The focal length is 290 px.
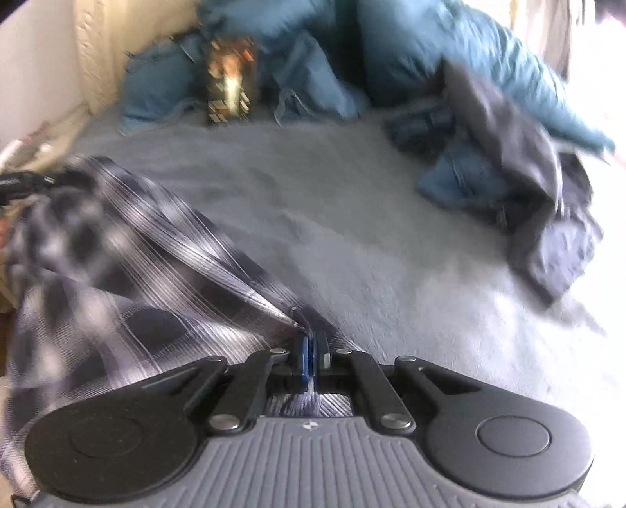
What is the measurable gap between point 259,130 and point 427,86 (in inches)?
9.65

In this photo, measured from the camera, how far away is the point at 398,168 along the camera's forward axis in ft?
1.13

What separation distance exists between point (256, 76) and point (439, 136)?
297mm

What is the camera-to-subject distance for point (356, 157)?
0.35 meters

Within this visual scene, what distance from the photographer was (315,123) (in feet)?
1.36

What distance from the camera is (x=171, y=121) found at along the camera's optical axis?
1.385 feet

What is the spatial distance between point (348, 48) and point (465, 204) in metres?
0.38

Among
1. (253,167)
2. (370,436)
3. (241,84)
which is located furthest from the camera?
(241,84)

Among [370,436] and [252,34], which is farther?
[252,34]

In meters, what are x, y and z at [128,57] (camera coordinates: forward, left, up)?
(0.530, 0.512, 0.591)

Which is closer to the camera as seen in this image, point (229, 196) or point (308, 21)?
point (229, 196)

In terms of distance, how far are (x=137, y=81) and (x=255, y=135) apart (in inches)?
13.35

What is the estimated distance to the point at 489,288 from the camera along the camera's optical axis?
0.23 meters

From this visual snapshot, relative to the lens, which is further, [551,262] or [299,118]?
[299,118]

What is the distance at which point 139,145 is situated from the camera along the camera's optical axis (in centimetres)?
36.1

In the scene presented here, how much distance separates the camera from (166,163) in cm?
32.2

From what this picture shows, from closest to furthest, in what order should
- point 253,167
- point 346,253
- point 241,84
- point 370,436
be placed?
point 370,436, point 346,253, point 253,167, point 241,84

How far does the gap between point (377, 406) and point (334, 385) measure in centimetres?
3.1

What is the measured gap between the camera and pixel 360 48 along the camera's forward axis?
407 millimetres

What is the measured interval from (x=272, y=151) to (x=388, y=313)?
10.10 inches

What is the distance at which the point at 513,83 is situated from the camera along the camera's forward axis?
446 mm

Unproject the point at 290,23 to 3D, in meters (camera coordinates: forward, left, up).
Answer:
(0.361, 0.035, 0.411)

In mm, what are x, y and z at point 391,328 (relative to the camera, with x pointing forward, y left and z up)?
(195, -56, -42)
